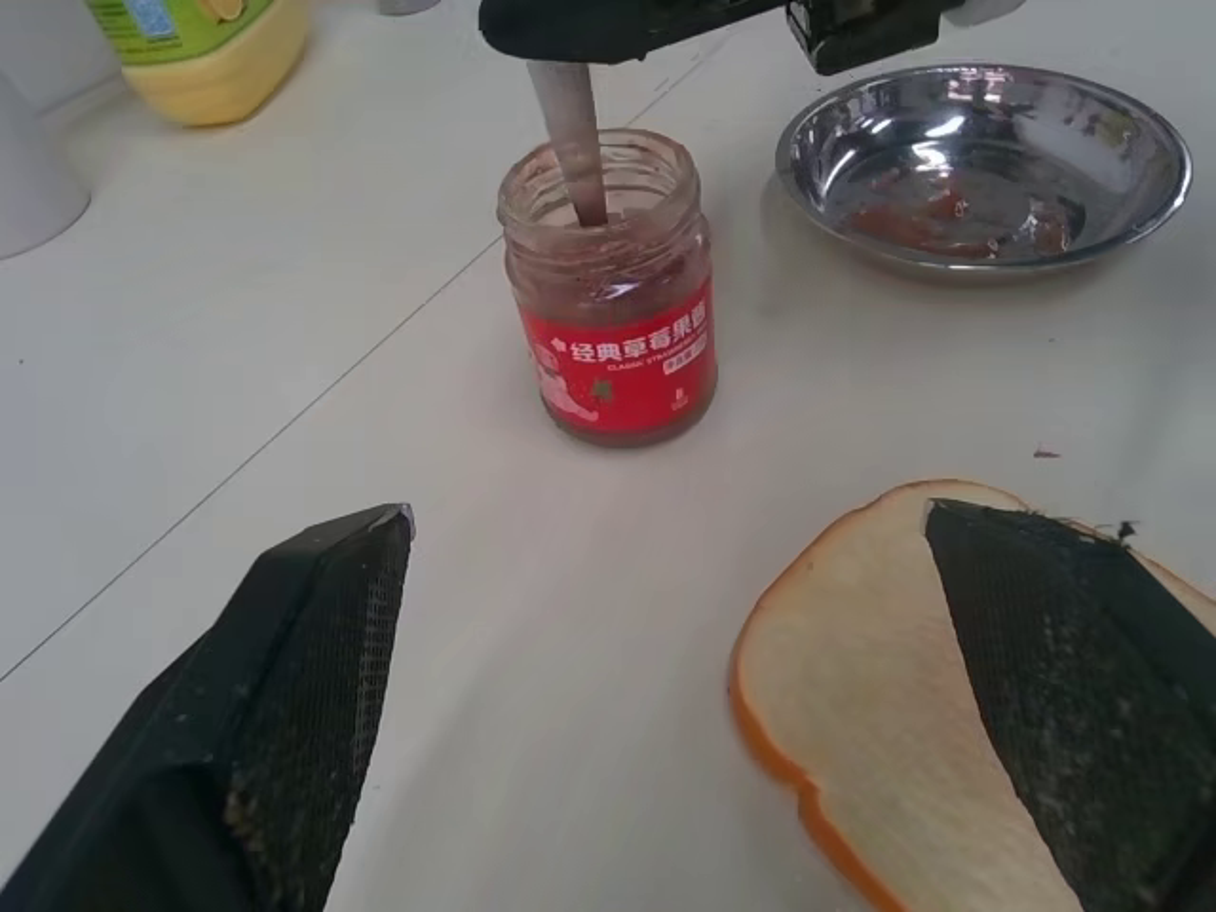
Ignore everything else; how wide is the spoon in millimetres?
13 mm
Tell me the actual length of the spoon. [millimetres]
42 mm
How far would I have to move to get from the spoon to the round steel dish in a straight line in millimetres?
209 mm
